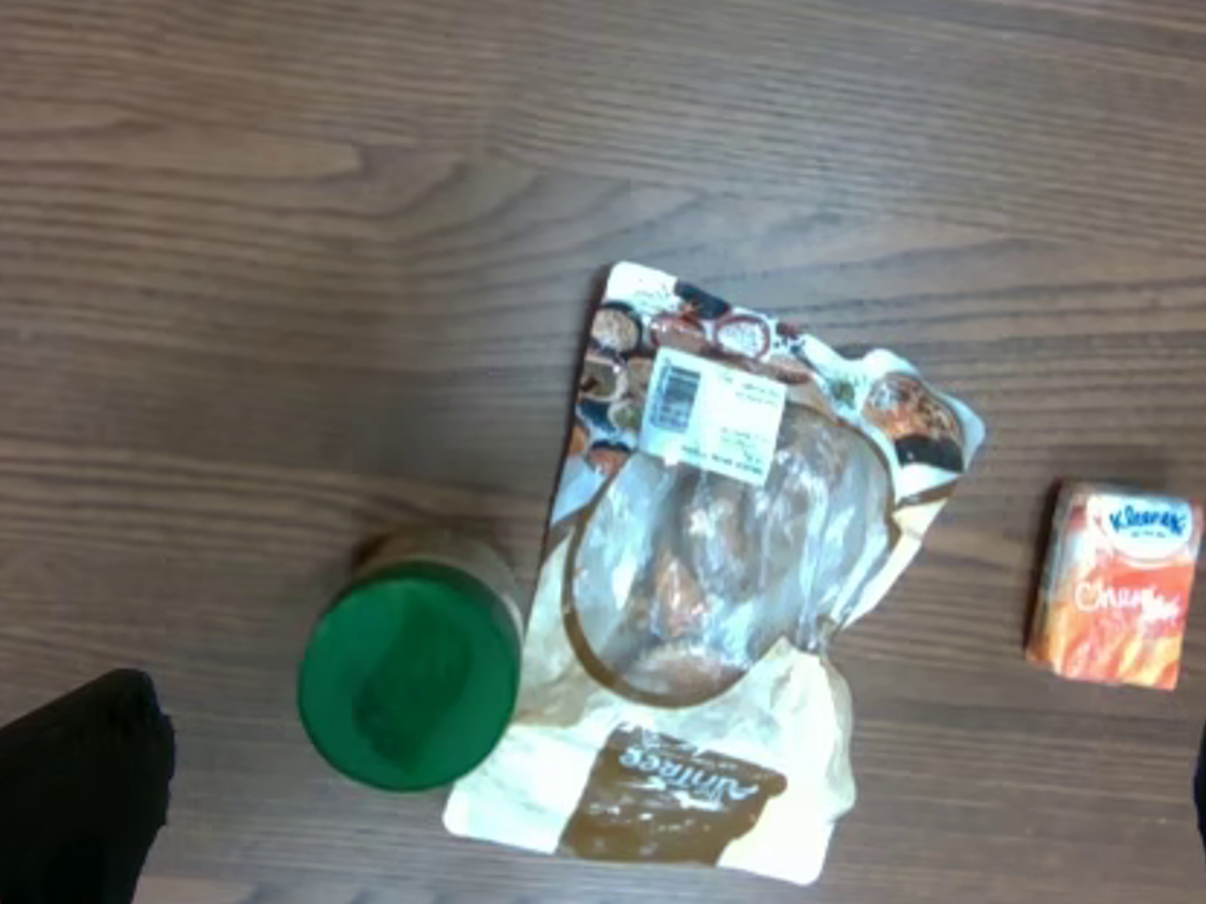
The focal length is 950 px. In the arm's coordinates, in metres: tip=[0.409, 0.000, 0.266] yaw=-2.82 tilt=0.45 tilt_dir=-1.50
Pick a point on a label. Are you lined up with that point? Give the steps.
Label: at (719, 405)
Spot straight below the gripper: (549, 468)
Offset right in the picture ≈ 0.060 m
Offset up in the picture ≈ 0.025 m
Picture right, in the arm's axes = (cos(yaw), sin(yaw)) = (cos(-2.82), sin(-2.82)) = (-0.949, -0.316)
Picture up, in the arm's axes = (-sin(yaw), cos(yaw)) = (0.316, -0.949)
Move = offset right × picture right + offset up × picture up = 0.060 × (-0.949, -0.316) + 0.025 × (0.316, -0.949) = (-0.049, -0.043) m
Target = tip + move = (0.409, 0.000) + (-0.049, -0.043) = (0.360, -0.043) m
Distance to move = √((-0.049)² + (-0.043)²) = 0.065 m
Lined up (within 0.02 m)? 0.065 ≥ 0.02, so no
